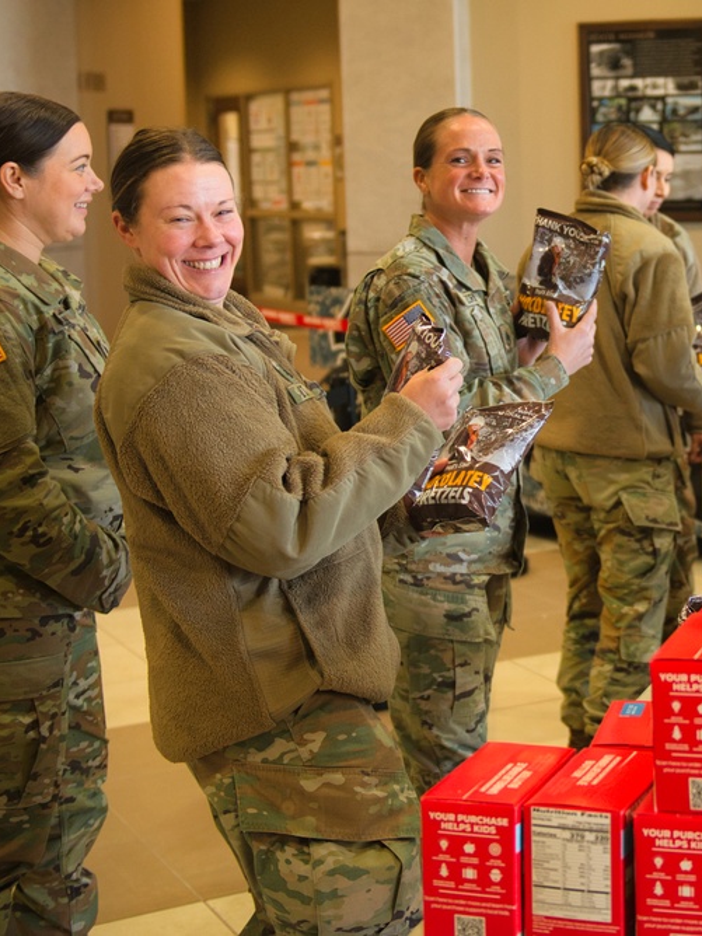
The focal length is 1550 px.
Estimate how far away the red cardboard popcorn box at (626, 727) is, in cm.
214.1
